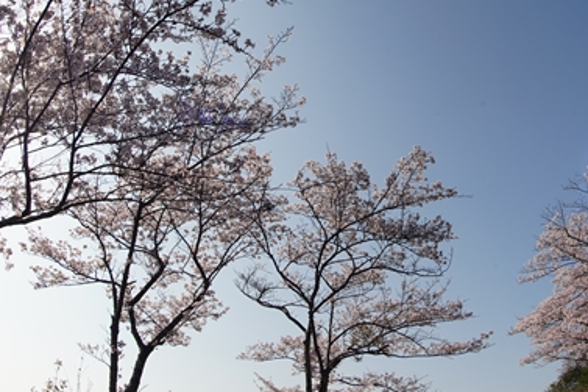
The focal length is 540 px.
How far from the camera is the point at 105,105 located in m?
8.66

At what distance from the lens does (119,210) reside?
1273 centimetres

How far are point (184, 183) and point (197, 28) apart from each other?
7.14 feet

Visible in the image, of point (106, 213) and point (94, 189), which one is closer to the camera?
point (94, 189)

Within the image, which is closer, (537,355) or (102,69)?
(102,69)

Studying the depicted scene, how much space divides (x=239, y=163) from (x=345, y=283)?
5.18 m

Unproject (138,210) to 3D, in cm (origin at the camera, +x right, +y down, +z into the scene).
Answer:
(-313, 23, 1143)

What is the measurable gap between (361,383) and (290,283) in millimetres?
4056

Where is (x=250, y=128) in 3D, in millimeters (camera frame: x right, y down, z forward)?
(-665, -1070, 8483)

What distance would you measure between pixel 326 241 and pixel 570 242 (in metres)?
10.3

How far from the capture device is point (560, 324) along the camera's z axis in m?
20.7

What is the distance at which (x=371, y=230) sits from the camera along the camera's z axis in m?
13.6

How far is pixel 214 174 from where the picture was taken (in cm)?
892

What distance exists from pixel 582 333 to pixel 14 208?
66.5 feet

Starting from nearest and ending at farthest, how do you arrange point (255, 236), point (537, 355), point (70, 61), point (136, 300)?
point (70, 61) → point (136, 300) → point (255, 236) → point (537, 355)

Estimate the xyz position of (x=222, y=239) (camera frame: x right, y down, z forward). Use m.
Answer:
(-1.69, 0.99, 13.53)

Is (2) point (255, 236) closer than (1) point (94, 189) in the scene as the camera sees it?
No

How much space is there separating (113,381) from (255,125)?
5563 mm

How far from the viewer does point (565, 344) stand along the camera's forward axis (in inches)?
856

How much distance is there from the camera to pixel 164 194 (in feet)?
31.5

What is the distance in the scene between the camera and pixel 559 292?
2057 centimetres

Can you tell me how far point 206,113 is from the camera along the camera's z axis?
8434 millimetres

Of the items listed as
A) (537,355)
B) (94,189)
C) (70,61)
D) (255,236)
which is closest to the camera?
(70,61)
